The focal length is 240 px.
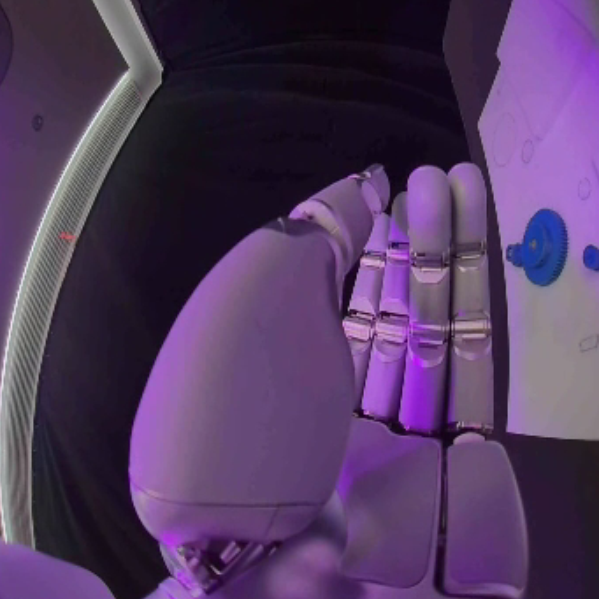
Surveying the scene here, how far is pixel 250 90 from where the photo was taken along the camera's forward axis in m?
0.891

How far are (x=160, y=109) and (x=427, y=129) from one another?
1355mm

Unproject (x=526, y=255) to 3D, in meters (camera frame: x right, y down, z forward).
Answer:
(0.226, -0.030, 0.172)

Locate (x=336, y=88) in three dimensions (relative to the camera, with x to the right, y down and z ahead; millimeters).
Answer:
(134, -645, 770)

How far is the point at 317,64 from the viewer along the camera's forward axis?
829 mm

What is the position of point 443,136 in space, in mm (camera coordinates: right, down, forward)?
(470, -423, 622)

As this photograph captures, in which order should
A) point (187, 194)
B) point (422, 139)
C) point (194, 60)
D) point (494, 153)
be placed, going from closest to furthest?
point (494, 153) → point (422, 139) → point (187, 194) → point (194, 60)

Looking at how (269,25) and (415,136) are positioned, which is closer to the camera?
(415,136)

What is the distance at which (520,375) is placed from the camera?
19.1 cm

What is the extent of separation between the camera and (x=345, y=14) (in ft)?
2.412

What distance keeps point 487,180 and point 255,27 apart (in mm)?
1263

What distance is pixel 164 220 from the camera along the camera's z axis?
830 mm

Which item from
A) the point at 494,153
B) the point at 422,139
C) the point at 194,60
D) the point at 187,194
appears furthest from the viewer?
the point at 194,60

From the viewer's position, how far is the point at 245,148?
807 millimetres

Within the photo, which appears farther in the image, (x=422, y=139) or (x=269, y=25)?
(x=269, y=25)

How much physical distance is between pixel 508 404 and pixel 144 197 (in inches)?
48.80

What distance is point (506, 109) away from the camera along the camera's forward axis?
197 millimetres

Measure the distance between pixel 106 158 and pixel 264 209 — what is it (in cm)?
112.6

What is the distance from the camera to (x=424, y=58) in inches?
27.59

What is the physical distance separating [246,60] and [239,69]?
0.062 metres

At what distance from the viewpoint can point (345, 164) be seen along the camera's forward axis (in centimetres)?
68.9

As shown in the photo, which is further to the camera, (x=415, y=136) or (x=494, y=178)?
(x=415, y=136)

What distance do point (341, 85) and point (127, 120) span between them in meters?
1.283
